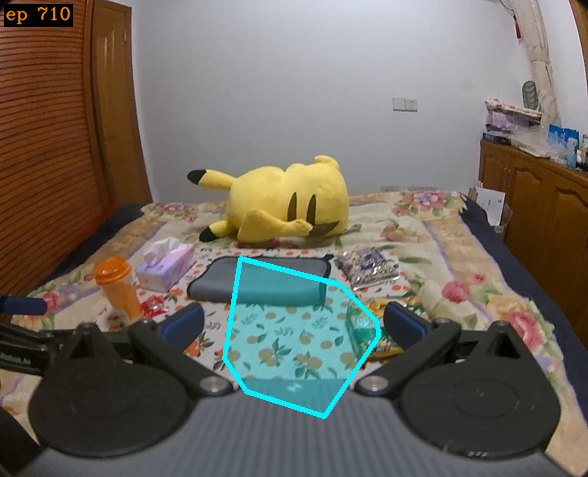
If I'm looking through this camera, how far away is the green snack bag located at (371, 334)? Looks like 39.7 cm.
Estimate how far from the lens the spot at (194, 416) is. About 4.4 cm from the camera.
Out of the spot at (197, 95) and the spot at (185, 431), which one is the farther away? I think the spot at (197, 95).
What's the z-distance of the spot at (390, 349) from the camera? 37.7 cm from the camera.
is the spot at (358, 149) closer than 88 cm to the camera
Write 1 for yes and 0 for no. 0
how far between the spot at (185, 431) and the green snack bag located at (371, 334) 40.0 cm
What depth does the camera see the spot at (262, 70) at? About 156.3 cm.
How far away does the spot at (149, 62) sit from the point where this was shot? 156.6 cm from the camera.
